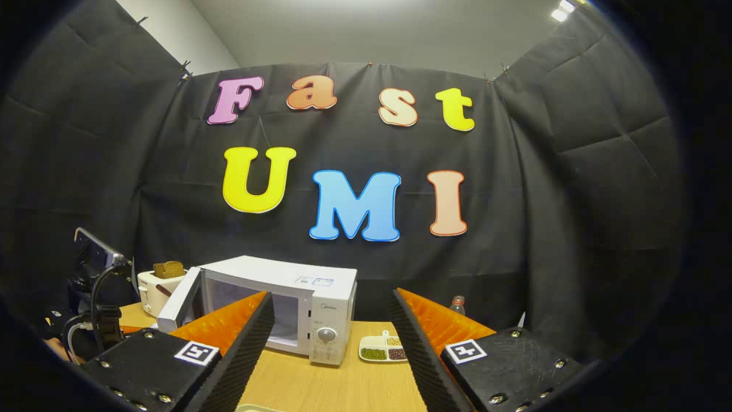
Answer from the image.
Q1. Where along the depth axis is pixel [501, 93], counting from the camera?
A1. Roughly 97.3 centimetres.

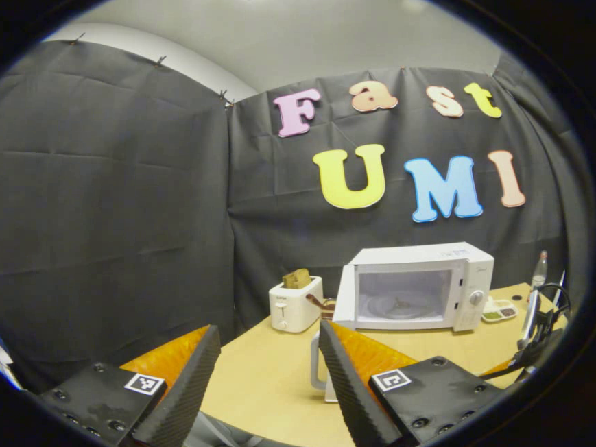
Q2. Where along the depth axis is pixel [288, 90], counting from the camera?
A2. Roughly 119.5 centimetres.

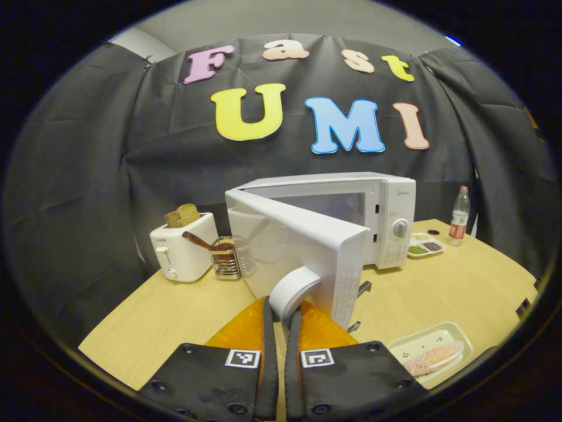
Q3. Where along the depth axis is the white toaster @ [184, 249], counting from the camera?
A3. Roughly 44.4 centimetres.

